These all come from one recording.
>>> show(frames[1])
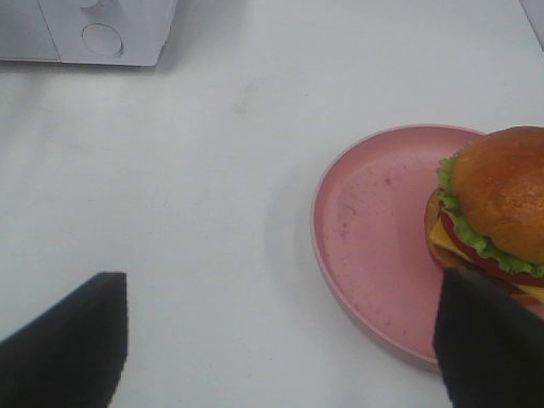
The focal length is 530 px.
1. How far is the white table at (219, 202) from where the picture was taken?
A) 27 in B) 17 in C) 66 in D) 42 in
B) 17 in
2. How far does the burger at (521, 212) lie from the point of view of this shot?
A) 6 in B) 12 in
B) 12 in
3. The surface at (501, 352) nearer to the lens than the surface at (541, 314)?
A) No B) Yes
B) Yes
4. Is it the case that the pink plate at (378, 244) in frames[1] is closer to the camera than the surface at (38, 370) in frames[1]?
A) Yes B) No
B) No
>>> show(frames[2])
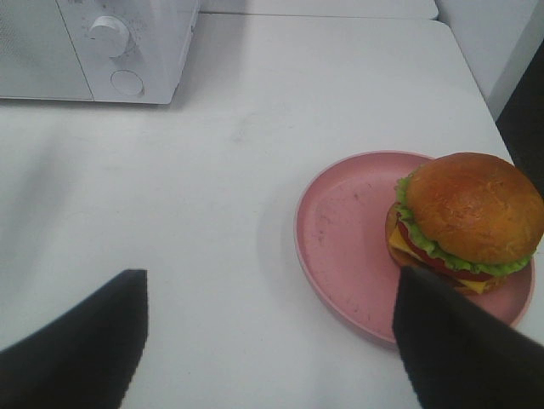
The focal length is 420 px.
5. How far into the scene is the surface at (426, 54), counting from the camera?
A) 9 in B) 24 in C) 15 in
B) 24 in
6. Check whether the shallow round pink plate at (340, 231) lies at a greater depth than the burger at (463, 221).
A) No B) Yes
B) Yes
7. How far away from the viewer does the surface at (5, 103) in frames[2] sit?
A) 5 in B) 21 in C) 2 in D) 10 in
B) 21 in
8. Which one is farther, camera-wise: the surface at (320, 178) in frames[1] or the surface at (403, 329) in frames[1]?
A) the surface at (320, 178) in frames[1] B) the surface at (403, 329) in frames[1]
A) the surface at (320, 178) in frames[1]
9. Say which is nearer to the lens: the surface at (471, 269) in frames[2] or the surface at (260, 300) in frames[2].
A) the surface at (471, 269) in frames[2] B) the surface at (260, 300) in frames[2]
A) the surface at (471, 269) in frames[2]
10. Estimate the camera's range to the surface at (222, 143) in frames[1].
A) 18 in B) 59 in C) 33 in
A) 18 in
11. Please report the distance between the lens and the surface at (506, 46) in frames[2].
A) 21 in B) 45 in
A) 21 in
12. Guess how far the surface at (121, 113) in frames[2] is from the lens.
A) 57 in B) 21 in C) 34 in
B) 21 in
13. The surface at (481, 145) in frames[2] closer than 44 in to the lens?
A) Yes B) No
A) Yes
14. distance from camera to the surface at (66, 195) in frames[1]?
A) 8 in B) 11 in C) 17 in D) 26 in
C) 17 in
